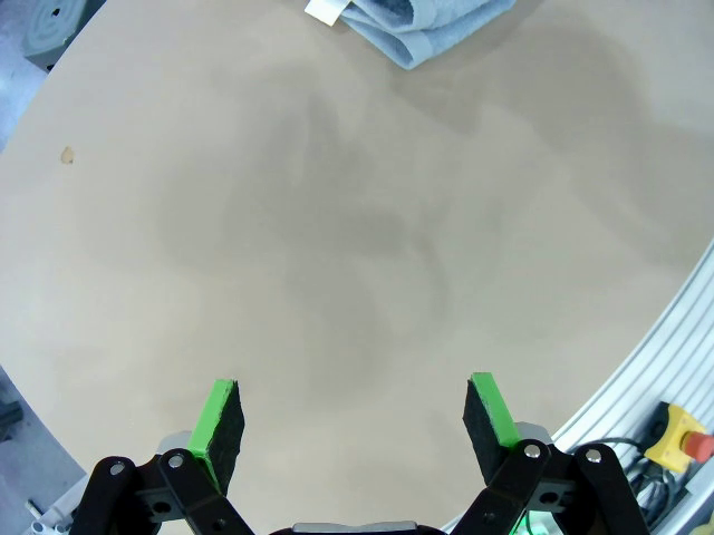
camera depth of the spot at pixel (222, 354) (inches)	12.3
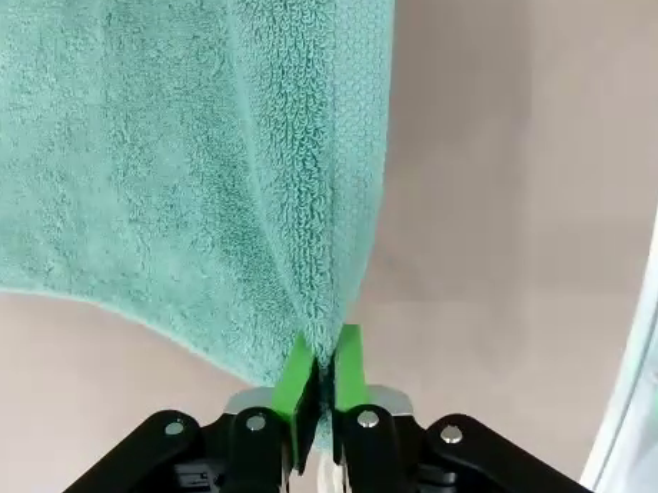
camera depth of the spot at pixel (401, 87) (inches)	8.3
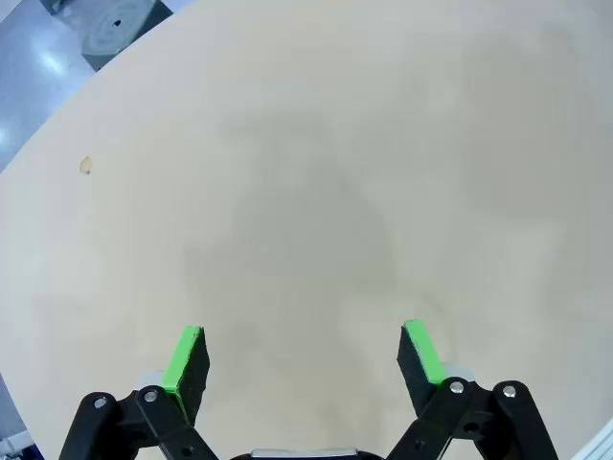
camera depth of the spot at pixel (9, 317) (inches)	11.0
